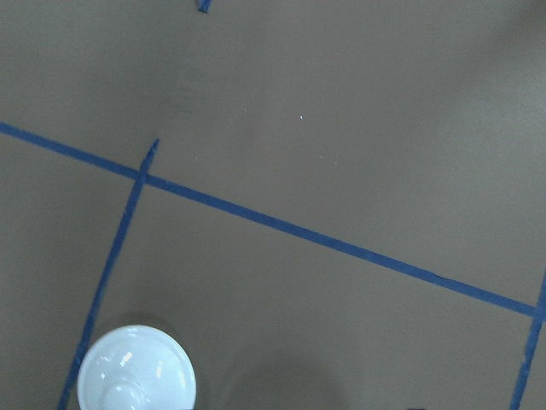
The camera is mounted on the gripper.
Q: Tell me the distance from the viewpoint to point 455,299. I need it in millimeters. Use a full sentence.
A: The distance between the lens and point 455,299 is 359 mm.
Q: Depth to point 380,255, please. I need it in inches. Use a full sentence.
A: Along the camera's viewing axis, point 380,255 is 14.3 in out.
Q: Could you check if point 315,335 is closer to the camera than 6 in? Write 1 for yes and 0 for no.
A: 0
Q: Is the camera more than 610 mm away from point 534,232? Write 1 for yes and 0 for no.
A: 0
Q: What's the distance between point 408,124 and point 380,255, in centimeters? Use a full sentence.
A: A straight line from point 408,124 to point 380,255 would be 12.6 cm long.
